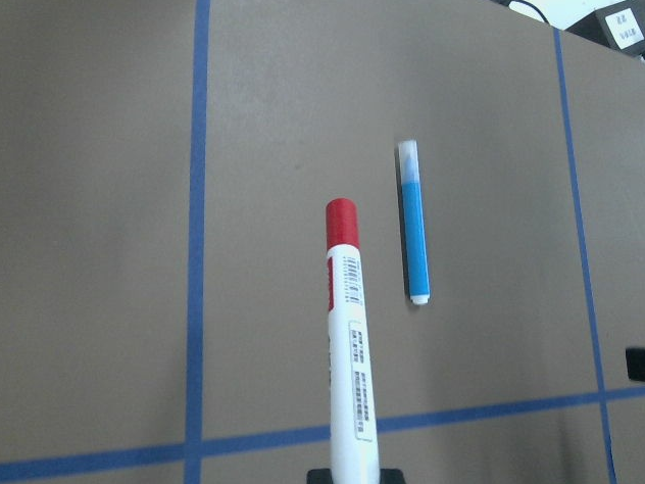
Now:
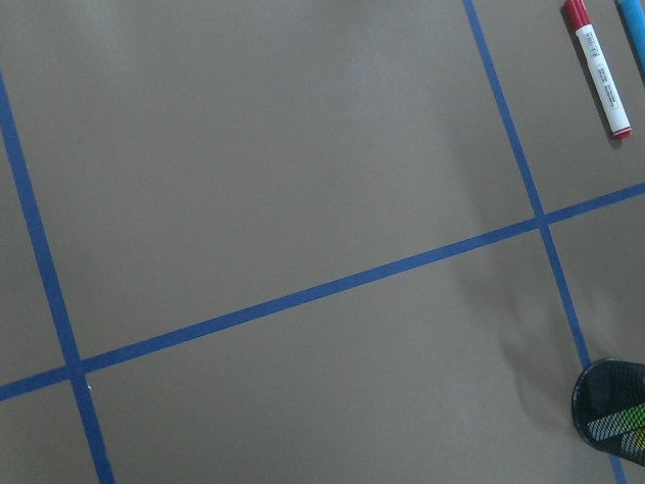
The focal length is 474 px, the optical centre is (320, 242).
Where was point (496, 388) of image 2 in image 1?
out of view
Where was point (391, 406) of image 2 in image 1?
out of view
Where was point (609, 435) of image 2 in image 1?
out of view
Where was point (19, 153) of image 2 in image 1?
out of view
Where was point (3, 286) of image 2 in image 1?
out of view
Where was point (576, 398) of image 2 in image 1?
out of view
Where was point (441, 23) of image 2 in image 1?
[154, 104]
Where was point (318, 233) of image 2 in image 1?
out of view
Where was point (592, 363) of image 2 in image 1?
out of view
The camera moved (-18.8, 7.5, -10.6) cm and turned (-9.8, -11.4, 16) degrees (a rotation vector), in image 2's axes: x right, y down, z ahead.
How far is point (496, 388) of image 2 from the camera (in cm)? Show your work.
Same point in image 1: out of view, so can't triangulate
Depth ≈ 40.4 cm
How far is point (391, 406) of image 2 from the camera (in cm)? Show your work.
Same point in image 1: out of view, so can't triangulate
Depth ≈ 38.3 cm
